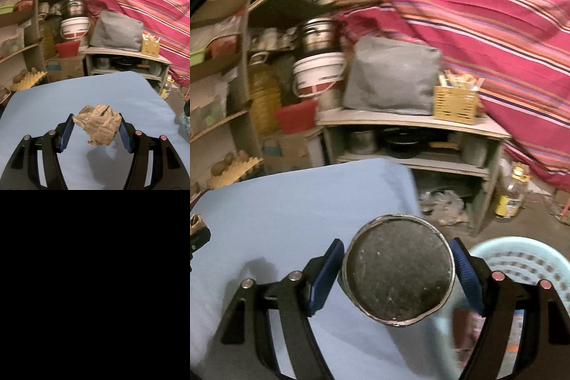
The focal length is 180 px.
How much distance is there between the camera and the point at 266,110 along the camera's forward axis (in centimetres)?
77.2

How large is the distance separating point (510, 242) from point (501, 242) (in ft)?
0.057

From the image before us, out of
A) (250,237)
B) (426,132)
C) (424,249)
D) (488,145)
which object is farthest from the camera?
(426,132)

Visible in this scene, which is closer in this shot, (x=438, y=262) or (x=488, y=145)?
(x=438, y=262)

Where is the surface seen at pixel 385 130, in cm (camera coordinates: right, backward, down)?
(2.1, -80.9, -27.9)

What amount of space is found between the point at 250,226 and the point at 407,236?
364 mm

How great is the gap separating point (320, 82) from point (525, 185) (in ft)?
4.088

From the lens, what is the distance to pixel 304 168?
71.5 cm

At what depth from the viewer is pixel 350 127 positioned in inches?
33.15

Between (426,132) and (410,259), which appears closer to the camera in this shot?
(410,259)

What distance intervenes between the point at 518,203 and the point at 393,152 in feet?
2.481

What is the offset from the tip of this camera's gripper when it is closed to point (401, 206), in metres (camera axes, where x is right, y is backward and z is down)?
(0.027, -0.201, -0.007)

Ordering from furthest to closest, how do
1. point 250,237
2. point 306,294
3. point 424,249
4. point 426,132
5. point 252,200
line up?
1. point 426,132
2. point 252,200
3. point 250,237
4. point 424,249
5. point 306,294

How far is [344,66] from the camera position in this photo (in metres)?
0.810

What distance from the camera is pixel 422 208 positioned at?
92.7 centimetres

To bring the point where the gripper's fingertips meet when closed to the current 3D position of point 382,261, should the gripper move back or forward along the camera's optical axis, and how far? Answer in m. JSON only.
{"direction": "back", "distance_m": 0.046}

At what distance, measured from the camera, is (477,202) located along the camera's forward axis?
806mm

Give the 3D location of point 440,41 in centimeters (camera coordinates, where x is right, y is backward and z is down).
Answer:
(29.0, -64.4, -76.5)

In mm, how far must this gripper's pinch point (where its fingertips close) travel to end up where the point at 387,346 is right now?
131

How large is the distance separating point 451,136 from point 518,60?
629 mm

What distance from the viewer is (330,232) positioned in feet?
0.943

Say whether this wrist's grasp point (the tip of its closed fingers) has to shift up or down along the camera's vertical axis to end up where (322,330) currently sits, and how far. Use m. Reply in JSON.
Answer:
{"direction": "down", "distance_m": 0.126}

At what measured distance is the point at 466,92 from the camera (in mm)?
514

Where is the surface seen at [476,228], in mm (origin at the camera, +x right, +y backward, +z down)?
(483, -794, 195)

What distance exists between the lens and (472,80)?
0.634 m

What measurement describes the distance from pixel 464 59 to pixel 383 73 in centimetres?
44.7

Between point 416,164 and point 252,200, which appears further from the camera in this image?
point 416,164
